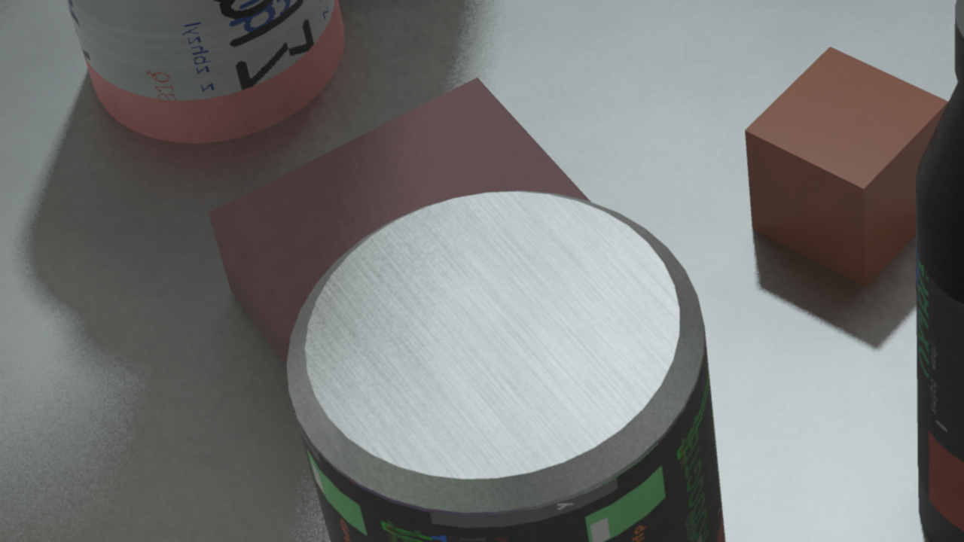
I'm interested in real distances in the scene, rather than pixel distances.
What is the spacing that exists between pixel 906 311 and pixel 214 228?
15.8cm

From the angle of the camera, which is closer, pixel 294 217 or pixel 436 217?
pixel 436 217

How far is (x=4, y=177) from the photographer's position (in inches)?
26.45

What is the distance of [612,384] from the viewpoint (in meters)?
0.460

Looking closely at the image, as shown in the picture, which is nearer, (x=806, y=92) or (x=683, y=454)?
(x=683, y=454)

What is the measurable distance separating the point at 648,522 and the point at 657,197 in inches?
7.21

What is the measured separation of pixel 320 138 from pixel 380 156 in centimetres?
5.1

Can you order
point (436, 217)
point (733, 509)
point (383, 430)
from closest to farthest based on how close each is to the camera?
point (383, 430) → point (436, 217) → point (733, 509)

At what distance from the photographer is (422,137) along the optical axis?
62.2cm

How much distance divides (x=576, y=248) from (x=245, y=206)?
15.0 centimetres

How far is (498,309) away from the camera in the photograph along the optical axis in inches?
18.69

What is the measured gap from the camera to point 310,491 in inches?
23.35

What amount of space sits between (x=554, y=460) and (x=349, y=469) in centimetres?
3.6

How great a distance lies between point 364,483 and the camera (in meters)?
0.457

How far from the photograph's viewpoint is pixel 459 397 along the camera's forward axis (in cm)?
46.2

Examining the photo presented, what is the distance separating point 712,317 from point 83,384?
0.145m

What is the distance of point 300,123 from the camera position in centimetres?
67.1

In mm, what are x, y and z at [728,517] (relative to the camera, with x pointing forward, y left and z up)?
(574, -53, -53)

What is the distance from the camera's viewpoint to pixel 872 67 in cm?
61.3

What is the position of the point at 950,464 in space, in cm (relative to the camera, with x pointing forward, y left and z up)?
(53.4, -9.3, -3.8)

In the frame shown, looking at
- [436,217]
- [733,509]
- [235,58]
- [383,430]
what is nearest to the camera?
[383,430]

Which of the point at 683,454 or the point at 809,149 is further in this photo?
the point at 809,149

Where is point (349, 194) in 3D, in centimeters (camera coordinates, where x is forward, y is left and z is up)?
(61.3, 3.0, 1.7)
